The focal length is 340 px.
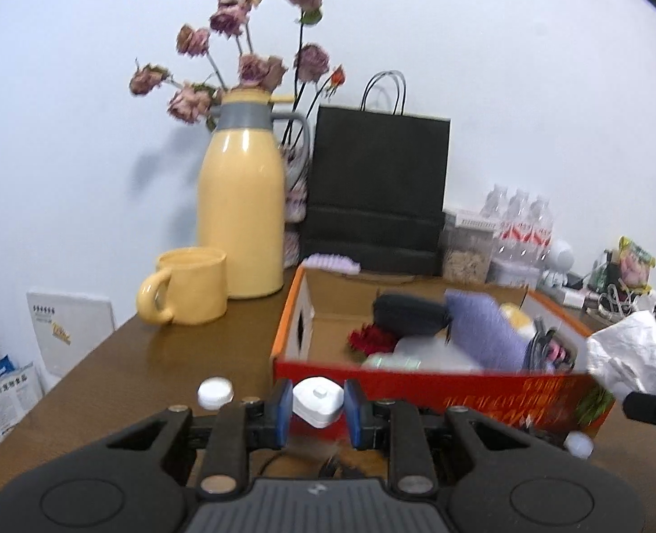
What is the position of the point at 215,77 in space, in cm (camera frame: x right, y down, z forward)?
(-25.3, -44.7, 65.5)

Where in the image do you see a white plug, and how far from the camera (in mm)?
(319,401), 136 mm

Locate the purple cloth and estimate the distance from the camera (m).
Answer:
(484, 334), 0.267 m

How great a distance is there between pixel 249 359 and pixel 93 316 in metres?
0.786

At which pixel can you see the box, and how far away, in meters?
[430,383], 0.204 meters

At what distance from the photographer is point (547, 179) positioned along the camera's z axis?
27.12 inches

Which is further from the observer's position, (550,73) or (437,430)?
(550,73)

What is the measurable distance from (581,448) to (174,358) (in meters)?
0.405

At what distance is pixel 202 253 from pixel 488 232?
0.508m

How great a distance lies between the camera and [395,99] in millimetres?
667

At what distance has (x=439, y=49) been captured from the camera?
62.5 cm

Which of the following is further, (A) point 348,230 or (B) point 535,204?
(B) point 535,204

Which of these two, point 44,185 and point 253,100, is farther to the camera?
point 44,185

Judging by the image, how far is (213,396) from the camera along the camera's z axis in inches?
9.92

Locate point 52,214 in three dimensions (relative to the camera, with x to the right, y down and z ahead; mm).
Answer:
(-821, -188, 748)

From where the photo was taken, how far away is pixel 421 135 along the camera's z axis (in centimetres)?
57.9

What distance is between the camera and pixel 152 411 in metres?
0.233

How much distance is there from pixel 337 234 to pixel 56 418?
1.775 ft

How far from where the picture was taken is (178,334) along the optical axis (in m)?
0.366

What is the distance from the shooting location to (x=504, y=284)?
62.1cm
